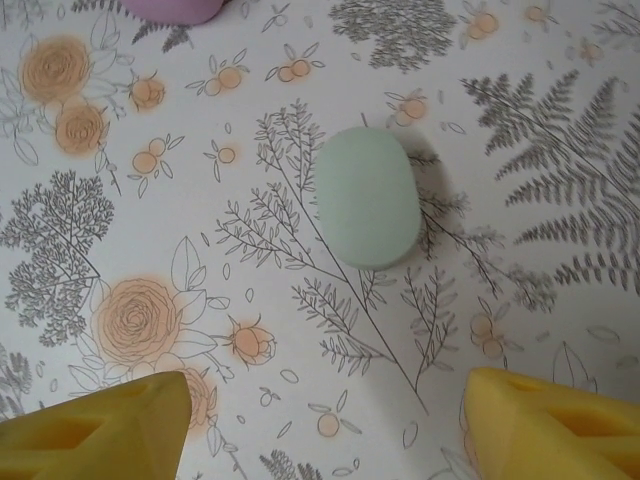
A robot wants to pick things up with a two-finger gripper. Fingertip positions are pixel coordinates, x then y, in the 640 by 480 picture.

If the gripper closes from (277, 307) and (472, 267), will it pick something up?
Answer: No

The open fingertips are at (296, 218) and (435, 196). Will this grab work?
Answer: Yes

